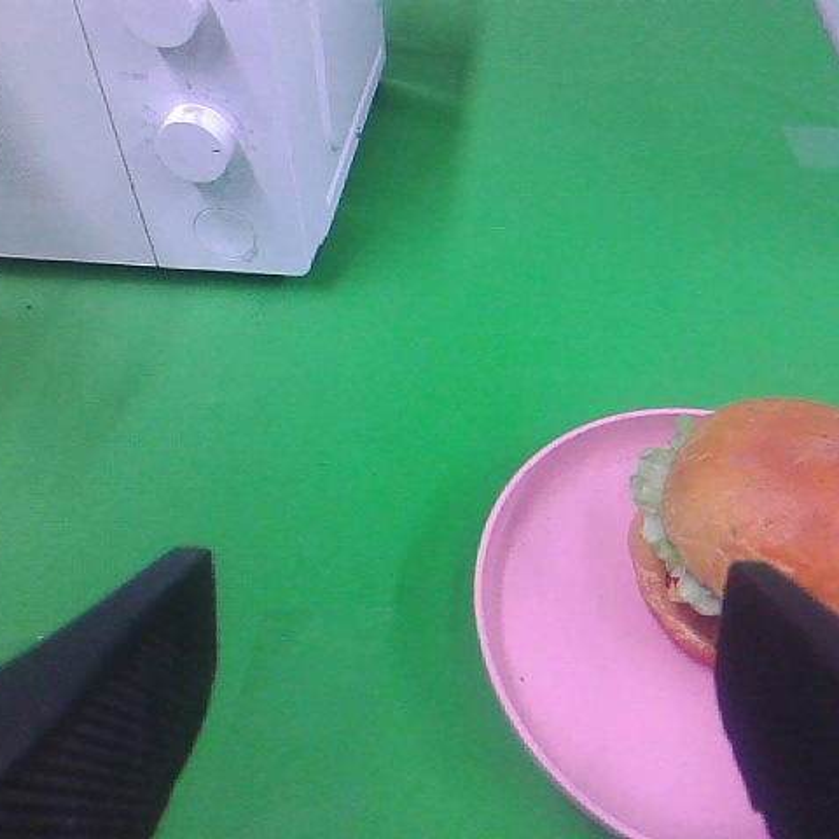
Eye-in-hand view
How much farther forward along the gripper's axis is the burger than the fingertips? Something like 187 millimeters.
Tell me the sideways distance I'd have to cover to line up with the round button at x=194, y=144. 139 millimeters to the left, roughly.
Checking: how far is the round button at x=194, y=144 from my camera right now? 440 millimeters from the camera.
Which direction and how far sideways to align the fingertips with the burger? Looks like 113 millimeters to the right.
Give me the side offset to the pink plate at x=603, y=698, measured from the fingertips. Maybe 51 millimeters to the right.
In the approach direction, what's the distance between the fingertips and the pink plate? 198 millimeters forward.
